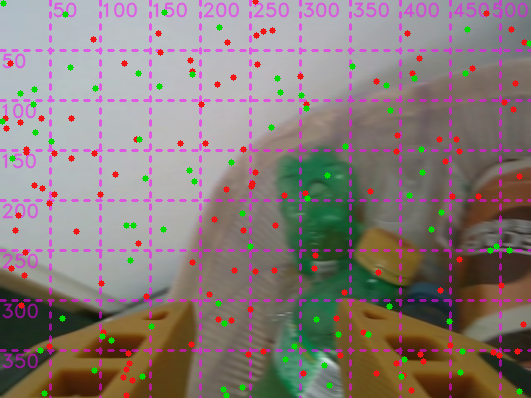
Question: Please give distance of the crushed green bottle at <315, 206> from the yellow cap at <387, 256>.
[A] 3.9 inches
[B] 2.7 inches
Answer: [B]

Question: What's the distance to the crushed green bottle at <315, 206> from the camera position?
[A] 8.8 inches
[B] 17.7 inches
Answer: [A]

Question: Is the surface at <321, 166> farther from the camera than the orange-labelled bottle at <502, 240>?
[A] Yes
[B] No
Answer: [A]

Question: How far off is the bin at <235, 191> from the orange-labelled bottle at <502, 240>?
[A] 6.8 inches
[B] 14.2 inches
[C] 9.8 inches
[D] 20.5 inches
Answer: [A]

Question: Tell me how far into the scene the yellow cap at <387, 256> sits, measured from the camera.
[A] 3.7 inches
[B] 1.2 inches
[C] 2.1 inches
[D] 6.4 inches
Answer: [D]

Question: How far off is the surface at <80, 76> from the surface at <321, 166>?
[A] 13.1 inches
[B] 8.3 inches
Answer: [A]

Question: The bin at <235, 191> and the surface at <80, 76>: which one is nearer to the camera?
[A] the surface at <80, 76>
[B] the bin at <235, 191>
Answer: [B]

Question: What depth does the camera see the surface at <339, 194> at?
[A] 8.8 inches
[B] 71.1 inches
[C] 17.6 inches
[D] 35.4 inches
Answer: [A]

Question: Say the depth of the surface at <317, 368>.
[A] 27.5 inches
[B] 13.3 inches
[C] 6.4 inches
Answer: [C]

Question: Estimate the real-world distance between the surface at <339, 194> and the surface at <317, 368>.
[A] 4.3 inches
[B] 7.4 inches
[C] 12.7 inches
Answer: [A]

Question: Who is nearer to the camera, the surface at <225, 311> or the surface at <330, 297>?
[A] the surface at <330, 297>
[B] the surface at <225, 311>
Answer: [A]

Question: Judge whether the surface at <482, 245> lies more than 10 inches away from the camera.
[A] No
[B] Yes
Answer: [A]

